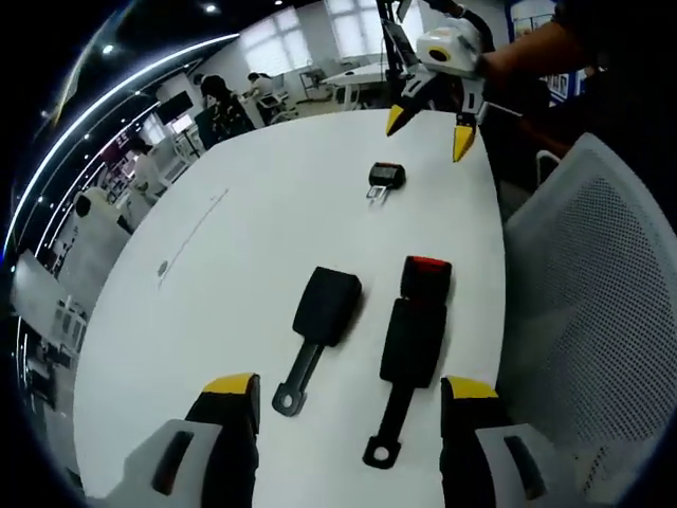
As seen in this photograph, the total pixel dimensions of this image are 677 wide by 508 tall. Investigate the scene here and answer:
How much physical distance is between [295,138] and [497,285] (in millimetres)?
639

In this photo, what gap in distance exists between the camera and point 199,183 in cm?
58.9

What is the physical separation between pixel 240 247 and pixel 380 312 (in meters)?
0.25

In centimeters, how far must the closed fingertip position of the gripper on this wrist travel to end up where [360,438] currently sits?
10.5

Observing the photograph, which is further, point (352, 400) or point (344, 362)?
point (344, 362)

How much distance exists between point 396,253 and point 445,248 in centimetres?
6.3

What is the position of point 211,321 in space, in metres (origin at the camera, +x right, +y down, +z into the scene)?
(-0.195, 0.071, 0.267)

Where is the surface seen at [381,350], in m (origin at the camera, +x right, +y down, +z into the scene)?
(0.031, 0.078, 0.207)

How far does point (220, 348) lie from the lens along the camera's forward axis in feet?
0.79

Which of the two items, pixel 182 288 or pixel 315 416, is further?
pixel 182 288

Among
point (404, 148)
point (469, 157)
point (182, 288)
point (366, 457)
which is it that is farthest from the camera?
point (404, 148)

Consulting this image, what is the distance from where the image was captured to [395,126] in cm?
25.8

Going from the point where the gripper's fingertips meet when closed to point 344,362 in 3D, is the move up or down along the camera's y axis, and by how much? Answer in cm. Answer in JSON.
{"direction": "down", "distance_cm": 3.2}

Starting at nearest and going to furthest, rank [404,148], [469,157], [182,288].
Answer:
[182,288] < [469,157] < [404,148]

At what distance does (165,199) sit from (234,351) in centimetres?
82.4

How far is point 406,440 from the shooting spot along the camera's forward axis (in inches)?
6.02

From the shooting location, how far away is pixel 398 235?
11.07 inches

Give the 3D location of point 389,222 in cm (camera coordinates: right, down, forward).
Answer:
(5.5, -6.5, 29.7)

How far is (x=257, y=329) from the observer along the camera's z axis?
0.25 metres

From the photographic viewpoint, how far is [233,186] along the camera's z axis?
0.48 metres

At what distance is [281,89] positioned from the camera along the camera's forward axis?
9.332 ft

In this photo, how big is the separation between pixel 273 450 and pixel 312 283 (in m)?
0.19

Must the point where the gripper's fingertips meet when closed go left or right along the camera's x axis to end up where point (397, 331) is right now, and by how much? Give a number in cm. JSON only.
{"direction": "right", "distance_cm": 3.7}

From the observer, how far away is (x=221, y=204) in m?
0.44

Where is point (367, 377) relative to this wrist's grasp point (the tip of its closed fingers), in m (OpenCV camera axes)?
(0.014, 0.042, 0.080)

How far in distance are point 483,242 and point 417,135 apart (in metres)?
0.34

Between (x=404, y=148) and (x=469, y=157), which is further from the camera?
(x=404, y=148)
